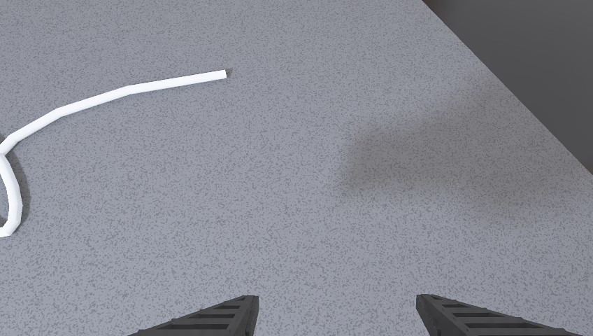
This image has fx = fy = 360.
* **the point at column 510, row 303 distance to camera:** 21.4 cm.
* **the point at column 467, row 59 distance to camera:** 31.1 cm.
* **the point at column 310, row 201 distance to camera:** 24.0 cm.
* **the point at column 257, row 15 distance to camera:** 32.7 cm.
* **the point at column 299, row 158 distance to camera:** 25.6 cm.
* **the point at column 69, row 18 distance to camera:** 31.5 cm.
* **the point at column 368, row 286 depth value:** 21.5 cm.
* **distance from the point at column 368, row 286 to the point at column 510, row 303:** 8.5 cm.
